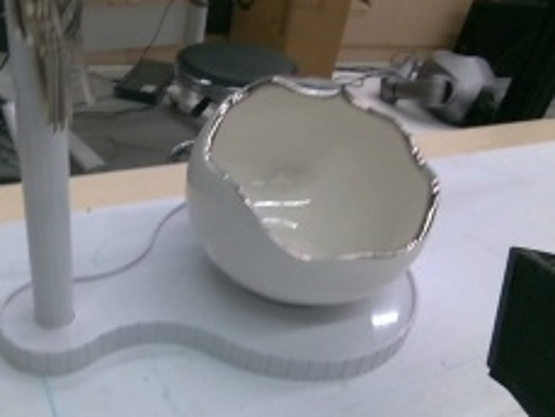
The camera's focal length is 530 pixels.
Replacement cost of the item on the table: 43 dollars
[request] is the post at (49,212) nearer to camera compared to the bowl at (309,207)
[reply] Yes
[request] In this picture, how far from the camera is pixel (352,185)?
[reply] About 0.344 m
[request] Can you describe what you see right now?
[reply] A shiny white bowl with a wavy silver rim sits on a curvy pale base with an upright post, on a white tabletop in a cluttered room.
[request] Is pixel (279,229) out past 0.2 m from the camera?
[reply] Yes
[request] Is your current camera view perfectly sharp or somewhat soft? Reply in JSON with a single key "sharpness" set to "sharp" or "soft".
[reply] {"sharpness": "soft"}
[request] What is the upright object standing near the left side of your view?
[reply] It is a pale post rising from a flat, curvy base.
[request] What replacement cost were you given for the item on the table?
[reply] The replacement cost given is 43 dollars.
